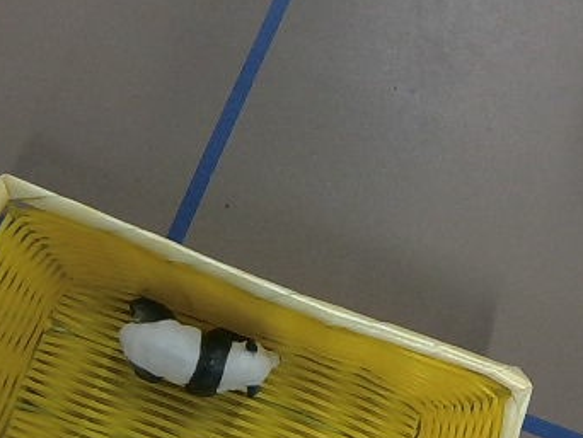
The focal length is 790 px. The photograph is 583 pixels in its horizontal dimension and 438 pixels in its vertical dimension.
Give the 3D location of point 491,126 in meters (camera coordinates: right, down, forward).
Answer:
(0.130, -0.060, 0.499)

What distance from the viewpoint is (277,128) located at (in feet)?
1.606

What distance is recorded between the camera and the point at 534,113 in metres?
0.502

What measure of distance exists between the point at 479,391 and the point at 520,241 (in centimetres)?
12.0

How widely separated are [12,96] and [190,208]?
0.411 ft

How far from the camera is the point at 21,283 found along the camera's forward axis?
428 millimetres

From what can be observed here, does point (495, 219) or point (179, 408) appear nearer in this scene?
point (179, 408)

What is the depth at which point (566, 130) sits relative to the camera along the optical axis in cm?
50.2

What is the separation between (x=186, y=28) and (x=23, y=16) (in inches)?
3.87

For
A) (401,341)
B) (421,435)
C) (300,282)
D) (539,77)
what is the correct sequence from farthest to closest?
(539,77)
(300,282)
(421,435)
(401,341)

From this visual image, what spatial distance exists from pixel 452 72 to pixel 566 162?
0.312ft

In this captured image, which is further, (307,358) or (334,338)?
(307,358)

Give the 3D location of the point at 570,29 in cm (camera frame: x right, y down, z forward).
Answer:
(18.9, -12.8, 51.3)

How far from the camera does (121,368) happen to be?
0.455 meters

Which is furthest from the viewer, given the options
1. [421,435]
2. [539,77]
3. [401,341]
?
[539,77]

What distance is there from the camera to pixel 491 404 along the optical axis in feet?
1.327

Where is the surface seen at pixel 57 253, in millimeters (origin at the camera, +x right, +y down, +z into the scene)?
(-125, 18, 437)

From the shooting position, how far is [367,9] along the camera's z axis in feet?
1.660

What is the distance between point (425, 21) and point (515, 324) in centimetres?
20.4

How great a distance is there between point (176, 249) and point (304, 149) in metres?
0.123

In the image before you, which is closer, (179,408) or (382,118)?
(179,408)

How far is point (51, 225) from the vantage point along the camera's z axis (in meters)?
0.418

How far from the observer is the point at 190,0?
499 mm
